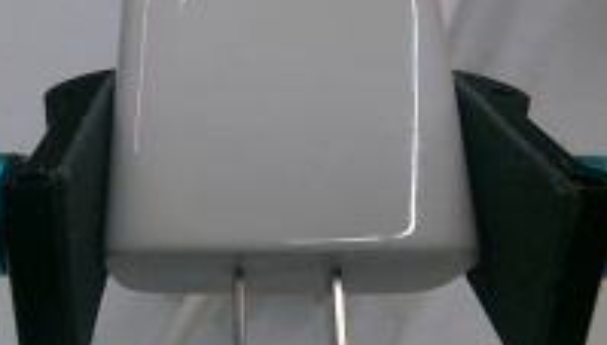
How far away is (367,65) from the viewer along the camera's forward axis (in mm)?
98

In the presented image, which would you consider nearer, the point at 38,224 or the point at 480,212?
the point at 38,224

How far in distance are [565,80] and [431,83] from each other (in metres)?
0.23

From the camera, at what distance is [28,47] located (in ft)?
1.00

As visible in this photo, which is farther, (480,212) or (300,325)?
(300,325)

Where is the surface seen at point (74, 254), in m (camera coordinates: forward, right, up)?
(0.078, -0.028, -0.010)

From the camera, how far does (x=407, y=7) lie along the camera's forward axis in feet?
0.34

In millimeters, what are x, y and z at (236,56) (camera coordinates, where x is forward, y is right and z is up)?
(97, -10, 17)

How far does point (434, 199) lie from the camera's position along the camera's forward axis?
9.2cm

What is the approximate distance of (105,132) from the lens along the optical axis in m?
0.09

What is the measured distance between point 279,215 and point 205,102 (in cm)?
2.0

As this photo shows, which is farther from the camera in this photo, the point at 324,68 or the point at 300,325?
the point at 300,325

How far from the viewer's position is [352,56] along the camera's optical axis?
0.324 feet

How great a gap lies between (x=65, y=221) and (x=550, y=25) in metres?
0.30

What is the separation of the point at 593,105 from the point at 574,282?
23.9 centimetres

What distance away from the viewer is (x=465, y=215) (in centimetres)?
9.3

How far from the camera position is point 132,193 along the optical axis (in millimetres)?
89

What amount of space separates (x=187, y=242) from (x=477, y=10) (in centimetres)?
27.8

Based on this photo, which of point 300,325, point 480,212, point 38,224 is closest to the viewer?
point 38,224

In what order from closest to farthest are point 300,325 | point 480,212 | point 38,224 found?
point 38,224, point 480,212, point 300,325

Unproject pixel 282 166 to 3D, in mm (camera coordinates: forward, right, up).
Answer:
(91, -3, 1)

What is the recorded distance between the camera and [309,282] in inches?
3.73
